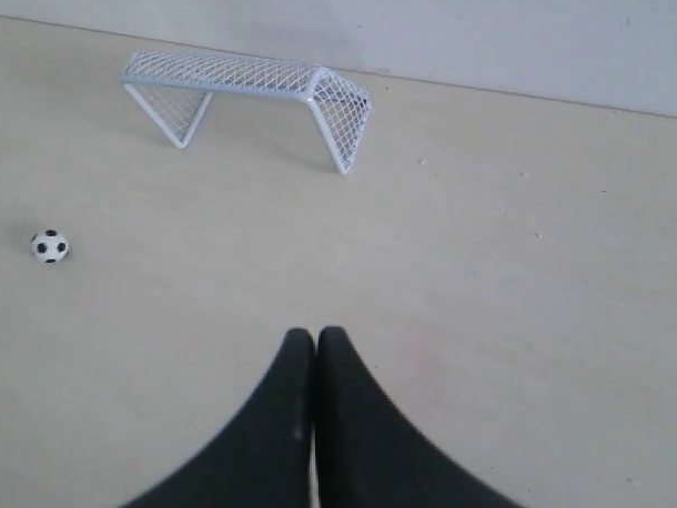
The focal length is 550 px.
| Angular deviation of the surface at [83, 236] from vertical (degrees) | 90 |
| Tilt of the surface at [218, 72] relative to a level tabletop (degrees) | 17 |
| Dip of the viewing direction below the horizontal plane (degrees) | 62 |
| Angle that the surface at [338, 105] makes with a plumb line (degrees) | 0 |
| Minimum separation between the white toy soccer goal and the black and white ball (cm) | 15.0 |
